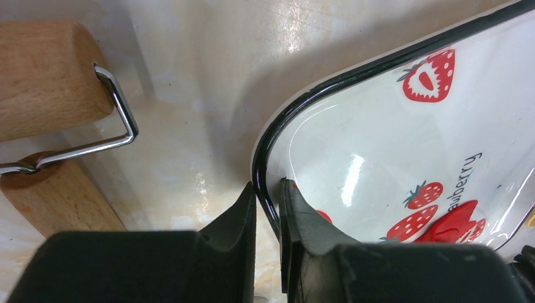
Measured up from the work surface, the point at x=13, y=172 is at 1.7 centimeters.
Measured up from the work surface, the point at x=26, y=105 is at 2.9 centimeters.
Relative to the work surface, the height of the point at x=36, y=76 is 2.8 centimeters.
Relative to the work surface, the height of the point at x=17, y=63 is 2.6 centimeters.
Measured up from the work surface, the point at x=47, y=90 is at 2.9 centimeters.
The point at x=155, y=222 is 0.0 centimeters above the work surface.
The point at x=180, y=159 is 0.0 centimeters above the work surface.
